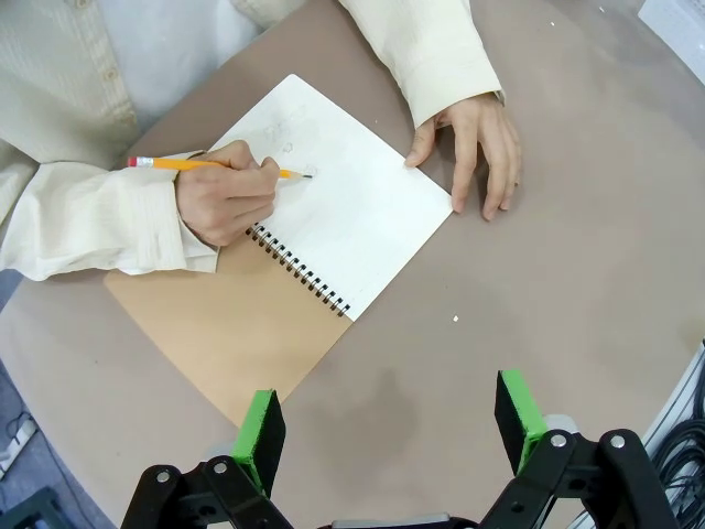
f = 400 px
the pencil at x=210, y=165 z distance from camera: 10.9 inches.
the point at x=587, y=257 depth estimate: 13.3 inches.
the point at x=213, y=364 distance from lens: 13.0 inches.
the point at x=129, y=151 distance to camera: 14.1 inches.
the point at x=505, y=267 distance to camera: 13.3 inches.
